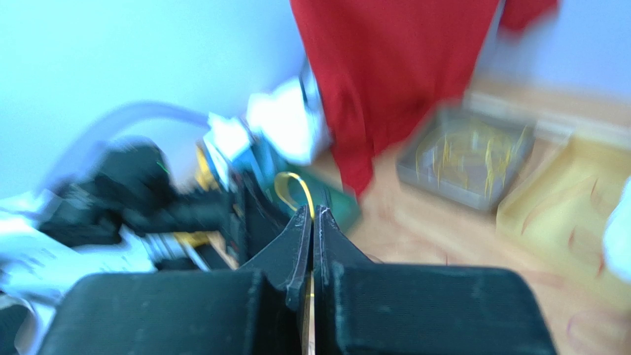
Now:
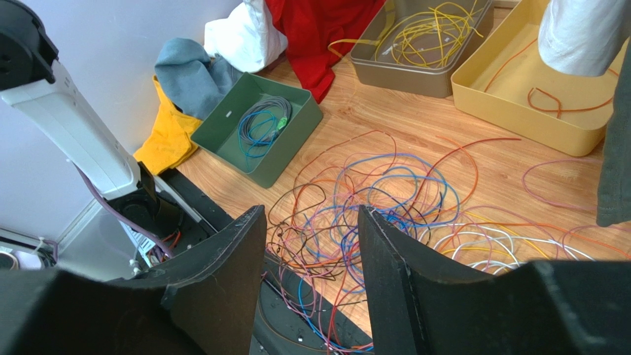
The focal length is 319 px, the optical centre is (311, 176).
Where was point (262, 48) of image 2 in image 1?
[311, 146]
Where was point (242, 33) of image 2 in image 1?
[290, 123]
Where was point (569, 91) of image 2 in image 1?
hidden
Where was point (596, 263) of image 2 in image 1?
on the gripper
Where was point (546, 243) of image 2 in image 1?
out of view
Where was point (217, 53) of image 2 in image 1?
[262, 135]
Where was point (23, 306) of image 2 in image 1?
on the gripper
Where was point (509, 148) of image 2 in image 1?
[552, 287]
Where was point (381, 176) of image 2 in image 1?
hidden
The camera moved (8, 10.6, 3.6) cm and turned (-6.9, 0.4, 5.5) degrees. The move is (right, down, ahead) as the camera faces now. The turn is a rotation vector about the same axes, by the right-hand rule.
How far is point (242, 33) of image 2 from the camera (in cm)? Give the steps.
Same point in image 1: (290, 123)
Lens distortion: small
With the camera's turn undone = (290, 123) rotated by (6.9, -0.4, -5.5) degrees = (280, 85)
Shift in y = 85 − 33 = 52 px
Pixels from centre = 85 − 176 = -91 px
Depth = (focal length × move down − pixels from centre × move ahead) / shift = (319 × 10.6 − (-91) × 3.6) / 52 = (3381.4 − (-327.6)) / 52 = 3709 / 52 = 71.3 cm
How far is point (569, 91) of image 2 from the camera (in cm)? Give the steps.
Same point in image 1: hidden, so can't triangulate
Depth by eye ≈ 42.0 cm
